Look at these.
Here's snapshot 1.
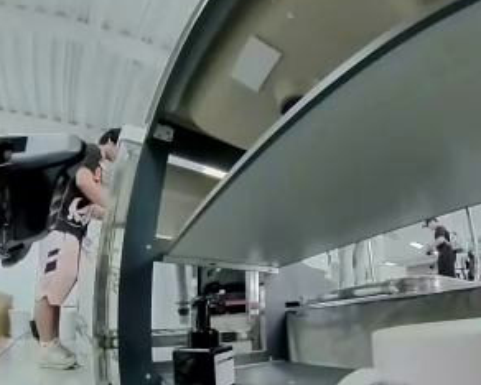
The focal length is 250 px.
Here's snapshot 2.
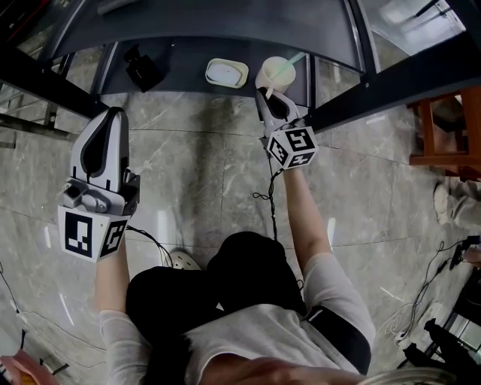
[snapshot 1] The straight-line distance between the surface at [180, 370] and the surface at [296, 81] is 45.0 centimeters.
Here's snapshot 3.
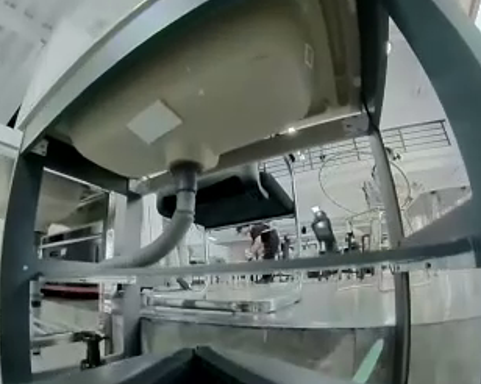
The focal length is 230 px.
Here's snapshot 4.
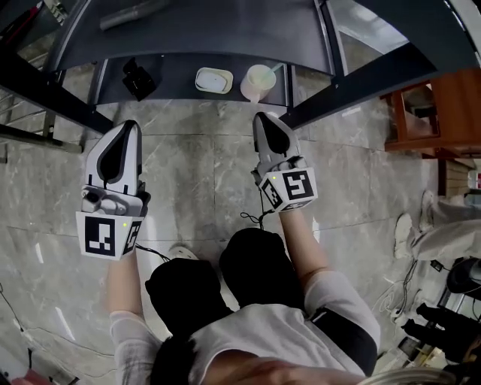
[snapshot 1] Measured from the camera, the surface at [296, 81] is 38.8 centimeters away.
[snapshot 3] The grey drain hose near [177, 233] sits 36.3 centimeters from the camera.
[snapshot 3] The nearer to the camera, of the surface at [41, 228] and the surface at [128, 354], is the surface at [128, 354].
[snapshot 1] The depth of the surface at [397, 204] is 26.9 centimeters.
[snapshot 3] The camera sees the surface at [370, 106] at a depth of 40.6 centimeters.
